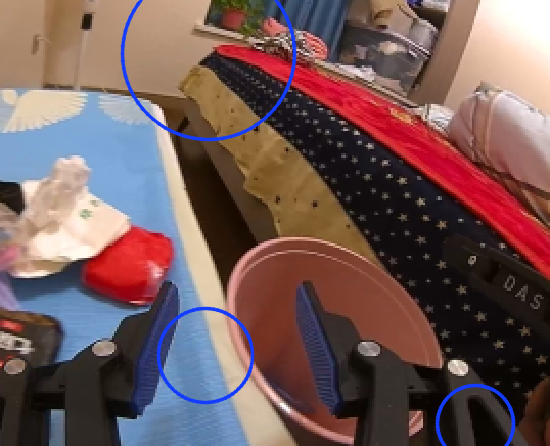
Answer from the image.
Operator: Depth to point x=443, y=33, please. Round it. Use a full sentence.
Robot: From where the picture was taken, point x=443, y=33 is about 79 in away.
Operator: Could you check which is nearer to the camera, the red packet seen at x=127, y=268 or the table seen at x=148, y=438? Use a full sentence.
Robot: In the comparison between the red packet seen at x=127, y=268 and the table seen at x=148, y=438, the closer to the camera is the table.
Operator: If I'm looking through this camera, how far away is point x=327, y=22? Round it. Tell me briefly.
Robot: Point x=327, y=22 appears at a camera distance of 87 in.
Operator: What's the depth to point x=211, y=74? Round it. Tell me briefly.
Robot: Measured from the camera, point x=211, y=74 is 39 in away.
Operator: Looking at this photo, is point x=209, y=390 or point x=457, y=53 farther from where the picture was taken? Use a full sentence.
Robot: Checking point x=209, y=390 against point x=457, y=53, the farther from the camera turns out to be point x=457, y=53.
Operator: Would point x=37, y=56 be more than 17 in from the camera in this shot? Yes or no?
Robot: yes
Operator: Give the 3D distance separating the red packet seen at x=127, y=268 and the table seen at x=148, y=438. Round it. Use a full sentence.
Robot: Measured point to point, the red packet seen at x=127, y=268 and the table seen at x=148, y=438 are 5 in apart.
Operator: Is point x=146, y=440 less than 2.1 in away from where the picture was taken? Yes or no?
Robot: no
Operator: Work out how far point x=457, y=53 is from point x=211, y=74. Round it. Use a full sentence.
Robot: A string stretched from point x=457, y=53 to point x=211, y=74 would measure 95 in.
